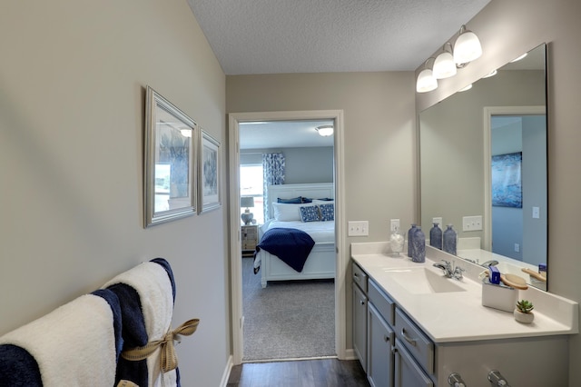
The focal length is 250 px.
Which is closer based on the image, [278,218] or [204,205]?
[204,205]

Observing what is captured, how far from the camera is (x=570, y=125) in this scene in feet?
3.37

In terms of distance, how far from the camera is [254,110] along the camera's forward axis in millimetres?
2164

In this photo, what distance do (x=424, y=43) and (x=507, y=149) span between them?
969 millimetres

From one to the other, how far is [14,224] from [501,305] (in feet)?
5.65

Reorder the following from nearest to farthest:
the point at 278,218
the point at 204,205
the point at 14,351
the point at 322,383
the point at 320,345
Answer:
1. the point at 14,351
2. the point at 204,205
3. the point at 322,383
4. the point at 320,345
5. the point at 278,218

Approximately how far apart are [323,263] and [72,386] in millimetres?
3672

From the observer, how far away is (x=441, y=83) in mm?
1875

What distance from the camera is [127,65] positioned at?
0.82 meters

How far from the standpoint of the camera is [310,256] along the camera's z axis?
3883mm

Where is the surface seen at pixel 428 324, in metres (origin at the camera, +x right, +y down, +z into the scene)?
(0.58, 0.56, 1.08)

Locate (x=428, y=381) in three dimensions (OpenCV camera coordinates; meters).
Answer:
(0.59, 0.79, 1.07)

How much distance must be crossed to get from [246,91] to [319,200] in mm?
4071

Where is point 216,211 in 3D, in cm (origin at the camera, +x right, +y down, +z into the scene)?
(-54, 13, 185)

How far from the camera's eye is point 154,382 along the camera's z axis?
0.71 metres

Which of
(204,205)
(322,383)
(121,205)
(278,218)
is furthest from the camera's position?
(278,218)

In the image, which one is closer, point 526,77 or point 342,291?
point 526,77

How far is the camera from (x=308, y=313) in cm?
300

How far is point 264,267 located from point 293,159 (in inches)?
126

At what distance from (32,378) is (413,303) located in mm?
1370

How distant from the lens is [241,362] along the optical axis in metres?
2.19

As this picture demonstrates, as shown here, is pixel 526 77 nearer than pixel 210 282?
Yes

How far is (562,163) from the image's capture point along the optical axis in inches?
41.7
